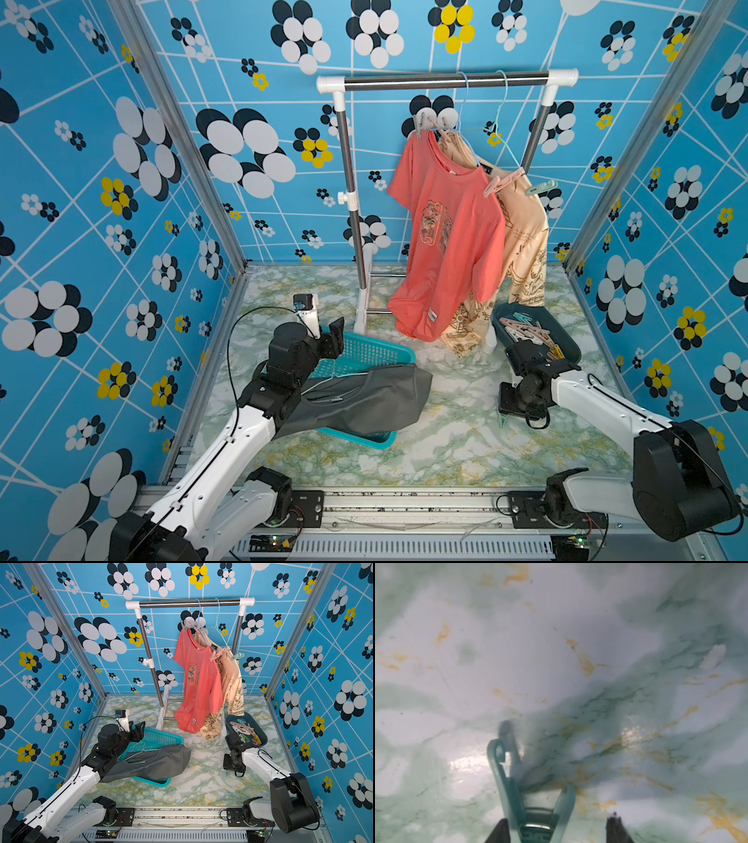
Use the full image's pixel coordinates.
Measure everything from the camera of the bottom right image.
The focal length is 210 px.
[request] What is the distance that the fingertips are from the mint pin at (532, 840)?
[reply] Around 0.024 metres, I'd say.
